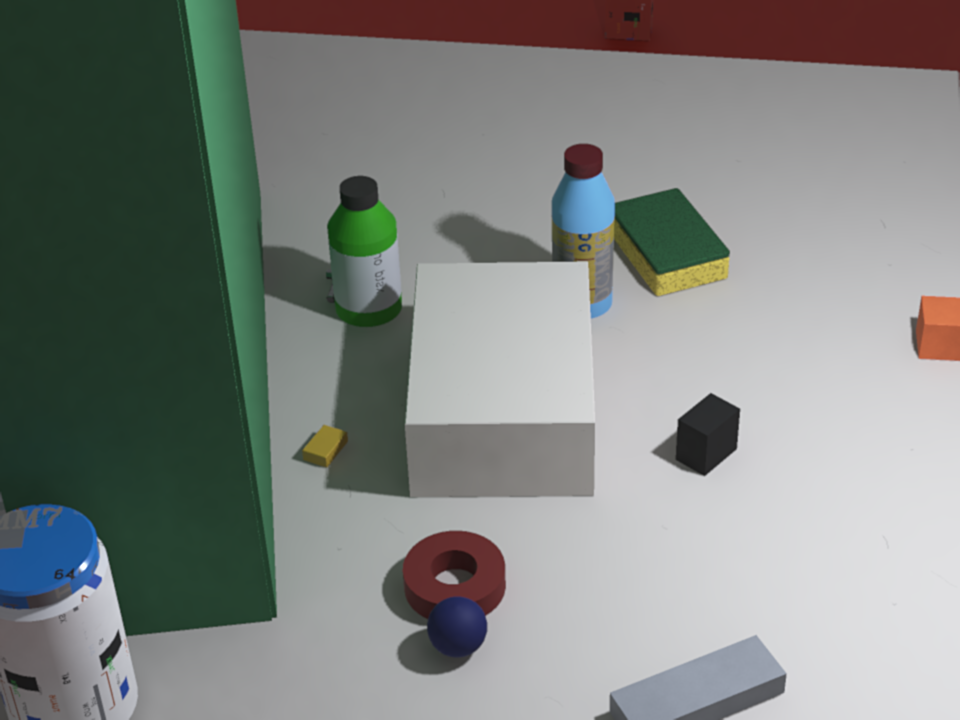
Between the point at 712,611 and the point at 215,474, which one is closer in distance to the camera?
the point at 215,474

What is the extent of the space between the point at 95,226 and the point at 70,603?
227mm

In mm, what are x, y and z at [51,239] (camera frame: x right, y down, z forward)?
(-239, -67, 1010)

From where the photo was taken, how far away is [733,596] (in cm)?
123.2

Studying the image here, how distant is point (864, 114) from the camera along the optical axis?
5.547 feet

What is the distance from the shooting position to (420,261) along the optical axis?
153.5cm

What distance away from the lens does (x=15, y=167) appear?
3.210 feet

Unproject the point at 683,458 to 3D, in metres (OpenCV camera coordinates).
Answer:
(0.149, 0.072, 1.330)

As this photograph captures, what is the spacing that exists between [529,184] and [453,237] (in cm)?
10.3

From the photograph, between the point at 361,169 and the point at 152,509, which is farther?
the point at 361,169

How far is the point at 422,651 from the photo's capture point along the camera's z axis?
1.202 m

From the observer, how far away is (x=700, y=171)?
1.626 metres

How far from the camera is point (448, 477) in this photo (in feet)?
4.268

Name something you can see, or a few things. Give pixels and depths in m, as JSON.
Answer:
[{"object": "block", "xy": [325, 446], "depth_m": 1.344}, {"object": "sponge", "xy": [669, 242], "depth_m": 1.497}]

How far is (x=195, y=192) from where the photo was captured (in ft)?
3.286

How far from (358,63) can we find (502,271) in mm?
469

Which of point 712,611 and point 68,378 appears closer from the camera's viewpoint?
point 68,378

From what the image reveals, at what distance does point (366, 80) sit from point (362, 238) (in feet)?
1.286
